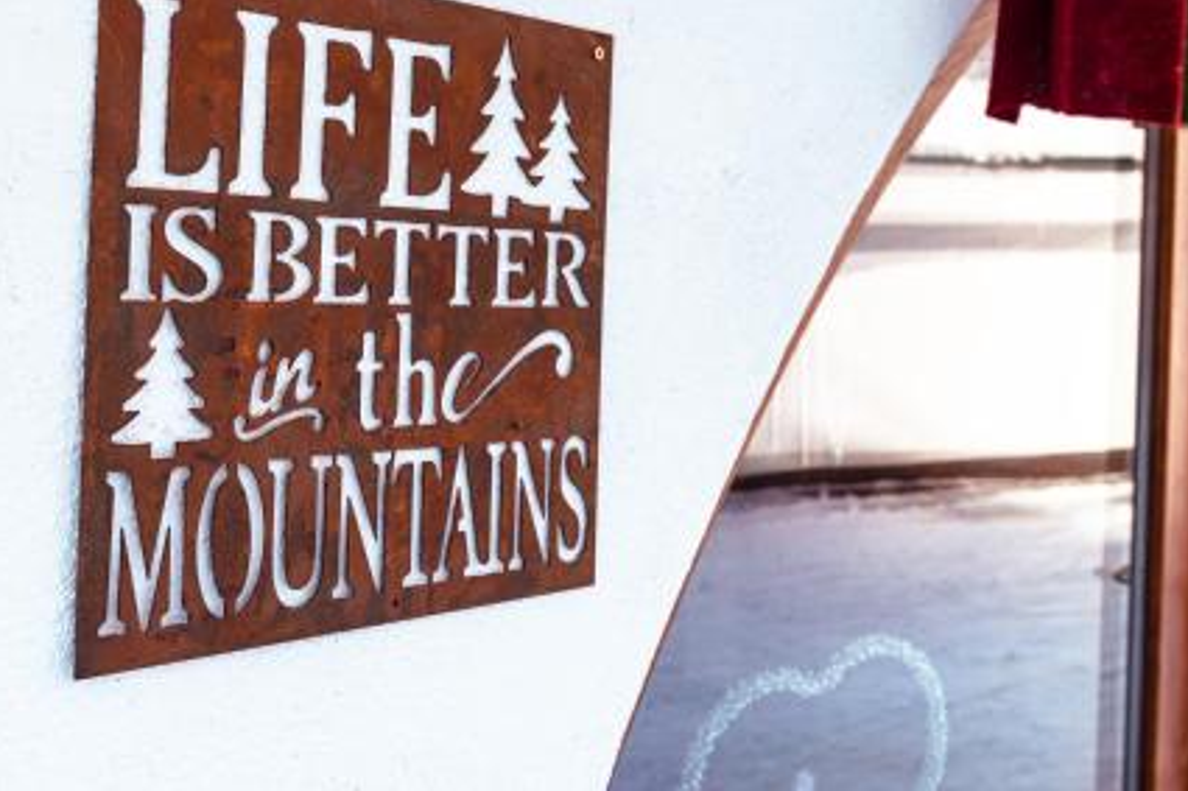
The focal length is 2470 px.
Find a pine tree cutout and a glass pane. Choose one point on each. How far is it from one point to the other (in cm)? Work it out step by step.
Pine tree cutout: pixel (501, 143), depth ≈ 202.0 cm
Glass pane: pixel (935, 496), depth ≈ 251.2 cm
Offset in the image plane ≈ 52.7 cm
Depth offset = 251.2 − 202.0 = 49.2 cm
Straight-line distance = √(offset in the image plane² + depth offset²) = √(52.7² + 49.2²) = 72.1 cm
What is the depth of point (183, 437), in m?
1.862
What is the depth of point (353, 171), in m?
1.934
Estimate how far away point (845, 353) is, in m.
2.374
